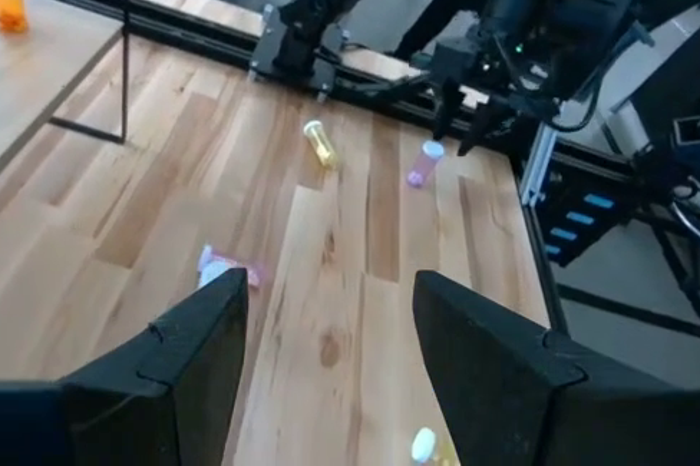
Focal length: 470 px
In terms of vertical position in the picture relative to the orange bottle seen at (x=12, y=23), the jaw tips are further down.
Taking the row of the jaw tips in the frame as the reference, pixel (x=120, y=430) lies below it.
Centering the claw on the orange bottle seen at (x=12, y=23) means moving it 9.6 inches left and 2.8 inches up.
